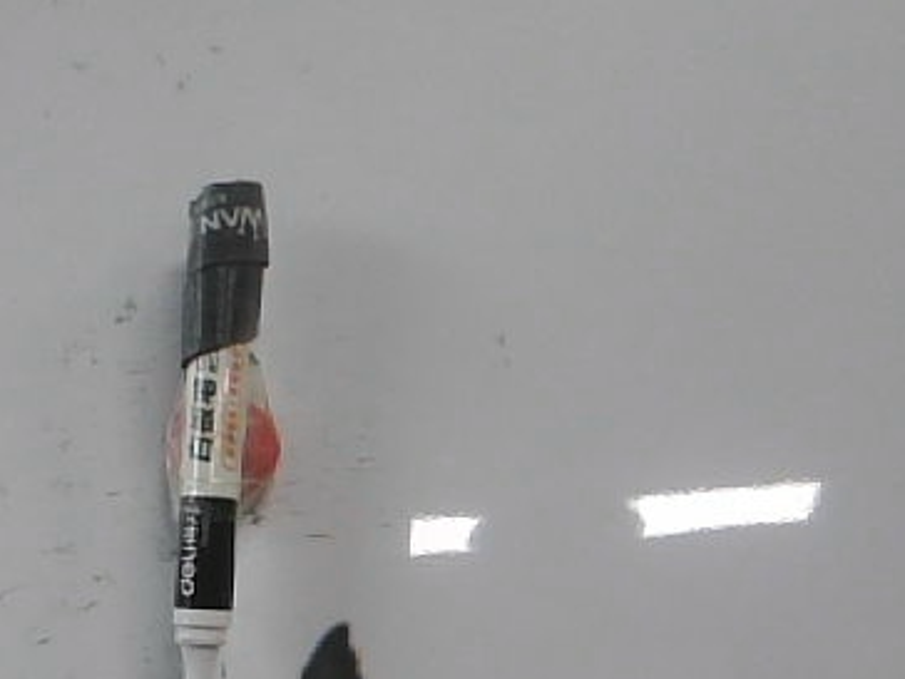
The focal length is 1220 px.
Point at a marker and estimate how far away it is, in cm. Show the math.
Pixel: (227, 262)
Opposite edges: (180, 454), (242, 458)
Size in pixels = sqrt((242 - 180)^2 + (458 - 454)^2) = 62 px
Real size: about 1.6 cm
Depth = focal length * real size / size in pixels = 1220 * 1.6 / 62 = 31.5 cm
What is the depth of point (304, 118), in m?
0.339
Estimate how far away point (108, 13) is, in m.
0.343
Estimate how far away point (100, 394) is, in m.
0.335
